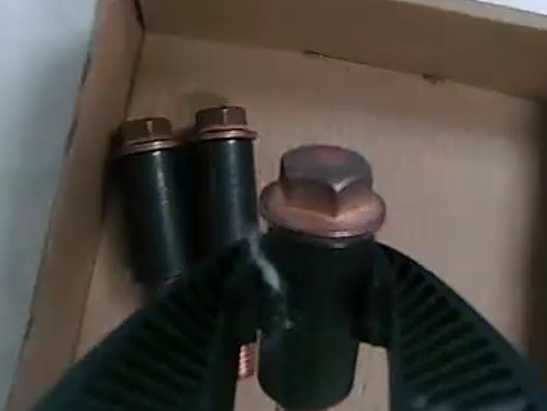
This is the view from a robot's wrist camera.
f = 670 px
how much further is the spot at pixel (417, 201) than the spot at pixel (504, 390) from the cam
Report lengths in mm. Roughly is fine. 128 millimeters.
how much further is the spot at pixel (459, 227) than the box at pixel (401, 12) from the cam
Report lengths in mm. Roughly is fine. 40 millimeters.
Quick one: depth of the spot at pixel (144, 217) (mm)? Roughly is fine. 192 millimeters.
In three-dimensional space, how far apart are the box at pixel (401, 12) and the spot at pixel (459, 227) (mm)? Roughly is fine. 76 millimeters.
What distance is there between the spot at pixel (144, 217) and the spot at pixel (133, 65) (mm)? Roughly is fine. 49 millimeters.
dist the spot at pixel (417, 201) to the spot at pixel (393, 90) (mm)? Roughly is fine. 37 millimeters.
